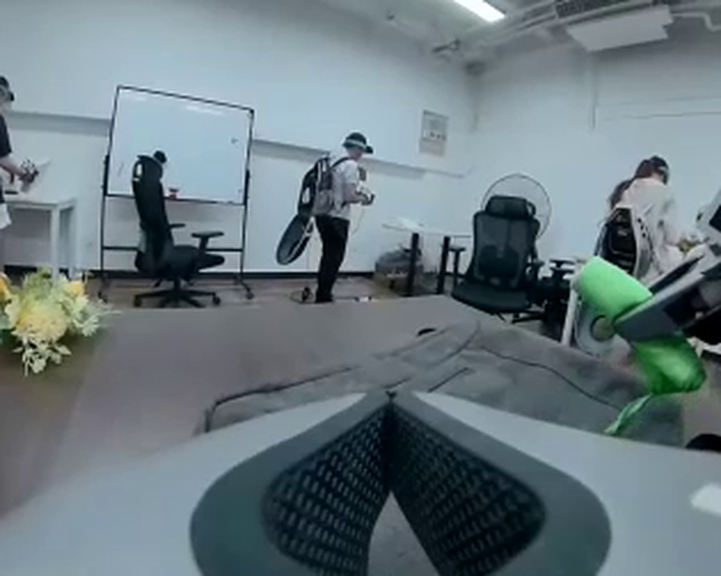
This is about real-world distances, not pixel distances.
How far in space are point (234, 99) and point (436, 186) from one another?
2.563 meters

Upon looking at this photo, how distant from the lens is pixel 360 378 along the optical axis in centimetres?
37.8

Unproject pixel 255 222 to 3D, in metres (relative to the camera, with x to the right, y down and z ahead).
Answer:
(-1.050, -0.627, 3.305)

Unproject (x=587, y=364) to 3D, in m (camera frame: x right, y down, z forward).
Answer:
(0.258, 0.097, 0.355)

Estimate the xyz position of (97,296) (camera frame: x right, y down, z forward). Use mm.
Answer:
(-2036, 128, 2362)

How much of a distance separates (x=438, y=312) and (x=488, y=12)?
282.2 cm

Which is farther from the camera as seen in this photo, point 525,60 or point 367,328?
point 525,60

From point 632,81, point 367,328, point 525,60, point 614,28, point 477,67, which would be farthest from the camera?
point 477,67

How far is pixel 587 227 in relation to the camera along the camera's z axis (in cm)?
298.4

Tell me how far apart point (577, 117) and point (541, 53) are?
95.9cm

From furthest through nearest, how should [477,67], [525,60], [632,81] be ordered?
[477,67] → [525,60] → [632,81]

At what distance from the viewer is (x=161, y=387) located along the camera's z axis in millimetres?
396

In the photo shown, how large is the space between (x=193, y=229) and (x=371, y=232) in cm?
190.6

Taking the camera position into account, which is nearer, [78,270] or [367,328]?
[367,328]

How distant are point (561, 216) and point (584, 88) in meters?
1.389

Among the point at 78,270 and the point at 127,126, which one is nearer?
the point at 127,126

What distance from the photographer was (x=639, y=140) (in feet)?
7.890

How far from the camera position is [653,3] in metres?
1.574

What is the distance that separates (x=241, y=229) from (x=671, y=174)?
398.8 cm

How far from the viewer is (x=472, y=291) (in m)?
2.295

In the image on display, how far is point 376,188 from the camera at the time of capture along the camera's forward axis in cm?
375.1

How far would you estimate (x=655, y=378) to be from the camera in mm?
253

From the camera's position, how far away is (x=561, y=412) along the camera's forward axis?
314mm
